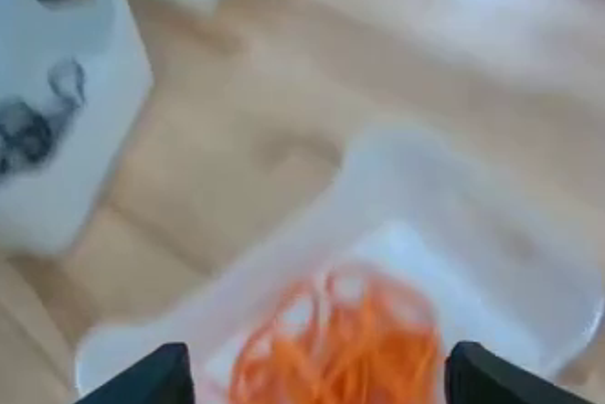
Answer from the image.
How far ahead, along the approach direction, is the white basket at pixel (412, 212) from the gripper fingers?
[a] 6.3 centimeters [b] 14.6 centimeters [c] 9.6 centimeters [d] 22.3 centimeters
[d] 22.3 centimeters
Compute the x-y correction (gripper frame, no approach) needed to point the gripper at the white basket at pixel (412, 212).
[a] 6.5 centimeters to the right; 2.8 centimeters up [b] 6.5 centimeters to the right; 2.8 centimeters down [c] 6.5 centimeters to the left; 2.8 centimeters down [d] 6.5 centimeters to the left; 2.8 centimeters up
[b] 6.5 centimeters to the right; 2.8 centimeters down
